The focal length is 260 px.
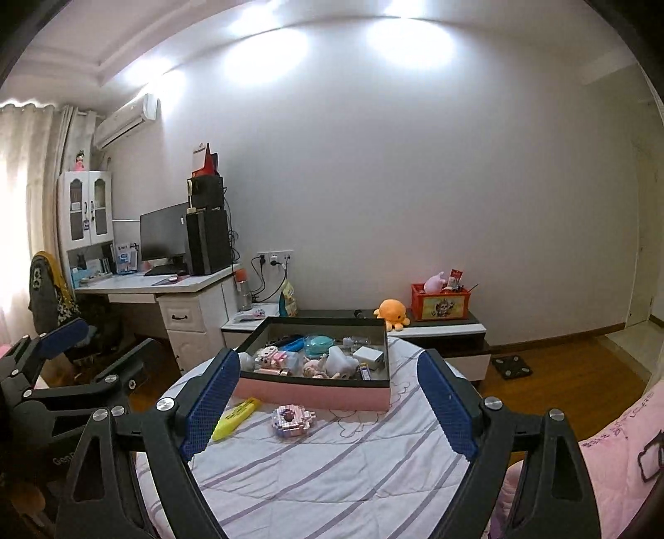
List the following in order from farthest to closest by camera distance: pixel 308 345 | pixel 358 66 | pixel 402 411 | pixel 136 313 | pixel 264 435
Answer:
pixel 136 313
pixel 358 66
pixel 308 345
pixel 402 411
pixel 264 435

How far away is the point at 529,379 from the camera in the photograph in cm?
116.8

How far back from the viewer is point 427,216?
4.642 ft

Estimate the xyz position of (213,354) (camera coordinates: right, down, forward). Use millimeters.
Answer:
(-614, 383, 1260)

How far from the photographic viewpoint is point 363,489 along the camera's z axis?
21.6cm

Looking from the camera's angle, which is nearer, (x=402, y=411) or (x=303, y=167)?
(x=402, y=411)

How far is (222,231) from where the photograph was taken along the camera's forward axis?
145.2cm

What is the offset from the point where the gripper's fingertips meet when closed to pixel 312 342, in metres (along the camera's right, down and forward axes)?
(-0.030, 0.084, 0.391)

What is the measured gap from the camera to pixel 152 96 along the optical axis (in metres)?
1.342

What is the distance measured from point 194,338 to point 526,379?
2019mm

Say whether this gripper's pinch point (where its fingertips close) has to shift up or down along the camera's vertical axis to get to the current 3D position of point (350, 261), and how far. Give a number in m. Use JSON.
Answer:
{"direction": "up", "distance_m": 0.171}

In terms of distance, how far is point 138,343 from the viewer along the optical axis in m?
1.993

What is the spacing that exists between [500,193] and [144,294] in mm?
2262

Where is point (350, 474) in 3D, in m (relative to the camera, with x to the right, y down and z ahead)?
(0.028, 0.225, 0.240)

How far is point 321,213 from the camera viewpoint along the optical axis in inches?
58.94

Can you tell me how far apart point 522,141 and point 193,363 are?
8.402 feet

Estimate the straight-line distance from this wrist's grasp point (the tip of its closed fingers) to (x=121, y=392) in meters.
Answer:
0.110

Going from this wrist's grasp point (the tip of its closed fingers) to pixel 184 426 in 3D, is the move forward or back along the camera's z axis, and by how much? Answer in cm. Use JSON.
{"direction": "back", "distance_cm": 6.6}

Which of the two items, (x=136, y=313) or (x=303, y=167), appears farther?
(x=136, y=313)

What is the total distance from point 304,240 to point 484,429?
5.031 feet

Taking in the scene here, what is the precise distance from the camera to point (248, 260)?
163.4 cm

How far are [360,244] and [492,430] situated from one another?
4.885 ft

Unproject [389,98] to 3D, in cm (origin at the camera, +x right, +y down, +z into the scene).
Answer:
(39.3, -115.6, 125.3)

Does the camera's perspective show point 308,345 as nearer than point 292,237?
Yes

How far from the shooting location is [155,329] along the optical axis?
78.51 inches

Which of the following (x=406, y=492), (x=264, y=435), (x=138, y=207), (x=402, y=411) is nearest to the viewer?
(x=406, y=492)

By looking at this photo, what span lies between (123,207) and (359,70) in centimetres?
221.2
